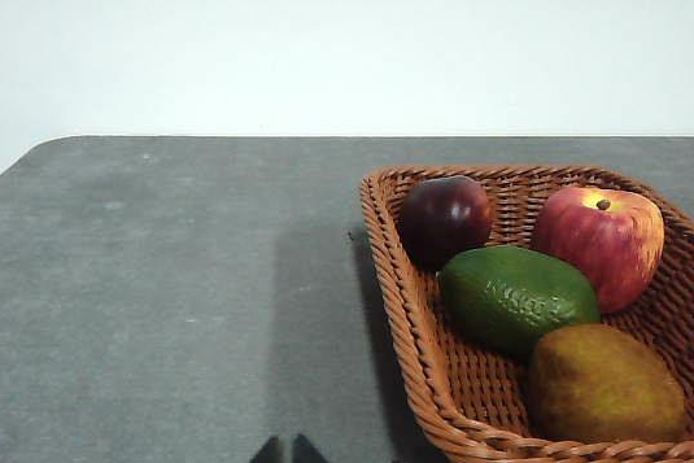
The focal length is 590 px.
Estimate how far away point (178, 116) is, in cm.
68.8
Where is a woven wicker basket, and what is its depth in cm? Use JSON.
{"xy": [435, 376], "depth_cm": 22.9}
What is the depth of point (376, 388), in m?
0.32
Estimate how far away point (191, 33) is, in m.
0.64
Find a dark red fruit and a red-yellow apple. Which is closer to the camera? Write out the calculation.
Dark red fruit: at (445, 218), depth: about 37.4 cm
Red-yellow apple: at (598, 240), depth: about 32.5 cm
Comparison: 32.5 < 37.4
Closer to the camera: red-yellow apple
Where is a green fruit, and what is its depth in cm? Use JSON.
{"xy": [516, 298], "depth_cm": 30.0}
